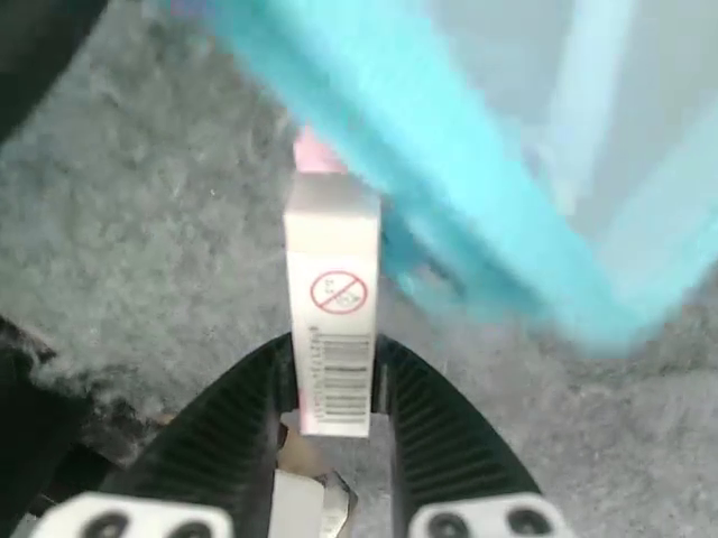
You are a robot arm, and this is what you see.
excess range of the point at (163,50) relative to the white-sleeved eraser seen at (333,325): 58 millimeters.
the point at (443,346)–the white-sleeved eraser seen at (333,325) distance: 121 millimeters.
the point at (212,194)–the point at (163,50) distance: 50 millimeters.
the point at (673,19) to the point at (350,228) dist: 135 millimeters.
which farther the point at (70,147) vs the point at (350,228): The point at (70,147).
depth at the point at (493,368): 225 millimeters.
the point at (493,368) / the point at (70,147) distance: 190 millimeters.
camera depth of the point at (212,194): 191 millimeters.
